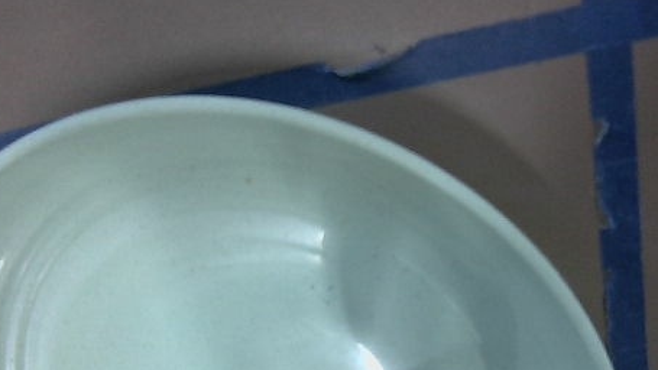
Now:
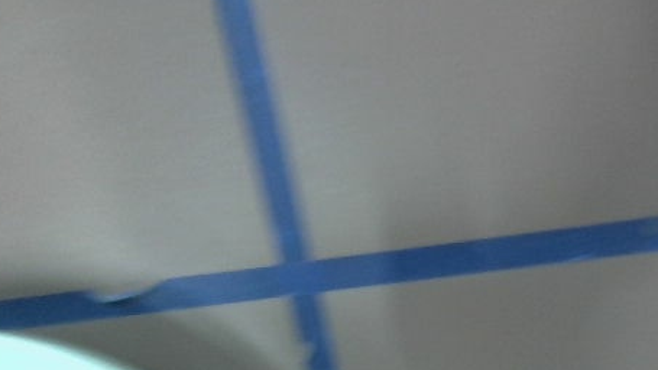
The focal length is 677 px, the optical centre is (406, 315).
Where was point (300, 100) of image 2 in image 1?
out of view
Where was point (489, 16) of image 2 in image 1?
out of view
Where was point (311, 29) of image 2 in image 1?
out of view
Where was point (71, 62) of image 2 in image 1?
out of view
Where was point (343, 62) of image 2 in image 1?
out of view
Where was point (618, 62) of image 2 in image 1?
out of view
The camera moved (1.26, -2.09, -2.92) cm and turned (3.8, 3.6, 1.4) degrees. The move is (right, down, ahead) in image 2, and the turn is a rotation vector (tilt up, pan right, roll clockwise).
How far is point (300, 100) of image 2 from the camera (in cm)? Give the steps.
Match in image 1: out of view, so can't triangulate
Depth by eye ≈ 17.9 cm
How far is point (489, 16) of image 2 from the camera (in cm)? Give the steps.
Match in image 1: out of view, so can't triangulate
Depth by eye ≈ 17.0 cm
